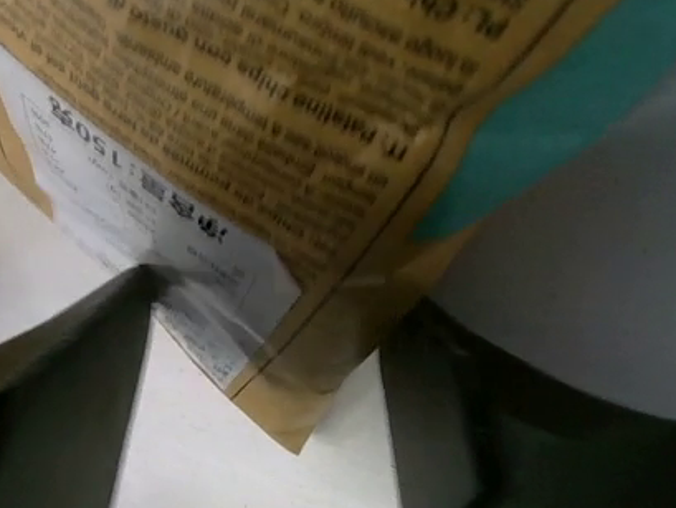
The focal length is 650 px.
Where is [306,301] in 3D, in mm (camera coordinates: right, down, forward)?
(-5, 7, 98)

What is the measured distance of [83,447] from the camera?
0.100 m

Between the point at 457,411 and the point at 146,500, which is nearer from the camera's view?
the point at 457,411

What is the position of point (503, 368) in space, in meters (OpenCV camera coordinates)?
(0.023, 0.016, 0.092)

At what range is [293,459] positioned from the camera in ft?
0.718

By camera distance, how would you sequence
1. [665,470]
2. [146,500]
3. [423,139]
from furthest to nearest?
[146,500] → [423,139] → [665,470]

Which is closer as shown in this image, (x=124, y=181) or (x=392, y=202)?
(x=392, y=202)

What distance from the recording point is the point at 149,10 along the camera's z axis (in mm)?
66

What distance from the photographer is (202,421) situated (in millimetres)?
256

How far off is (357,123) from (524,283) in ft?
0.231

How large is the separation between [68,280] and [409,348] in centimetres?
22.6

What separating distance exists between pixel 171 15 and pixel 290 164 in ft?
0.068

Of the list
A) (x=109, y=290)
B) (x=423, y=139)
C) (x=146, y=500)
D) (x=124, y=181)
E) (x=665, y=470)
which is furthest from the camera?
(x=146, y=500)

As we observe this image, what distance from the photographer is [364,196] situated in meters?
0.074

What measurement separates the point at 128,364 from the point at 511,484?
0.085 m

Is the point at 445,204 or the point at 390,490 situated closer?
the point at 445,204

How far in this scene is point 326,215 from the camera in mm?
79

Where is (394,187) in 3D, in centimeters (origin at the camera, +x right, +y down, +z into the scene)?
(0.6, -0.7, 7.2)

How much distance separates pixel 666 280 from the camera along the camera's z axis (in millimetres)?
107

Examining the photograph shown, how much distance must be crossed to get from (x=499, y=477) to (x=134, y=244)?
0.078m

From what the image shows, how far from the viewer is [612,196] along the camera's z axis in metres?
0.106

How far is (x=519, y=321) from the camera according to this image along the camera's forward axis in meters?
0.130

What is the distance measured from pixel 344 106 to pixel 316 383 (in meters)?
0.077
